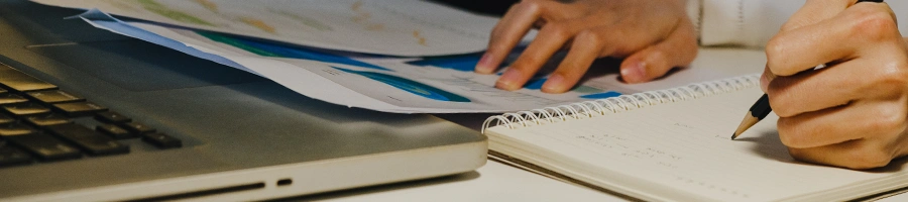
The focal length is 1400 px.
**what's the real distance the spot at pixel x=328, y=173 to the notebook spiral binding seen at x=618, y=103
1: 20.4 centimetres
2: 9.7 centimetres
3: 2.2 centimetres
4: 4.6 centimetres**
1

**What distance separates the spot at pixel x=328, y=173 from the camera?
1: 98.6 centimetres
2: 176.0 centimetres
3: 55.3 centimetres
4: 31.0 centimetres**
3

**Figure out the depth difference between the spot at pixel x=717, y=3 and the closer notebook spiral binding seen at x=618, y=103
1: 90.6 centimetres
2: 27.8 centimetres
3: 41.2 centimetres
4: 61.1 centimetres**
2

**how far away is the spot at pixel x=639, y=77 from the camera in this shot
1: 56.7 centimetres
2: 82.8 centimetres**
2

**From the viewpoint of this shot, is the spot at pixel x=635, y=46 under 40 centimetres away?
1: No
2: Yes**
1

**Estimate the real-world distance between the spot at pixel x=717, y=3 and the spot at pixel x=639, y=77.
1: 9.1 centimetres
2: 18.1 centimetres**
2

